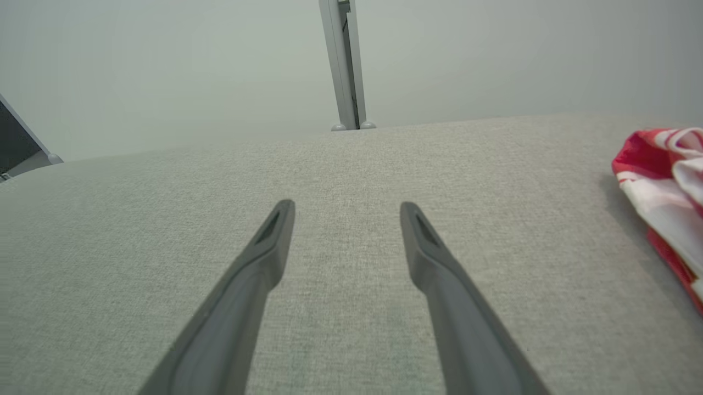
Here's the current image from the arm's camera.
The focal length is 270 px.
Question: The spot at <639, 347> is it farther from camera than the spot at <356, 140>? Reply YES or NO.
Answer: NO

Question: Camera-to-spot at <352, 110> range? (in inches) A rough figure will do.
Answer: 25

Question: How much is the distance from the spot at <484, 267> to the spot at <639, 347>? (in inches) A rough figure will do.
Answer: 3

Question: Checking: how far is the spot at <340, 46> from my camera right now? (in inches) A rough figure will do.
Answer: 22

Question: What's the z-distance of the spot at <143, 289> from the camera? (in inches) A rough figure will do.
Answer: 7

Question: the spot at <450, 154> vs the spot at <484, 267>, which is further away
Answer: spot at <450, 154>

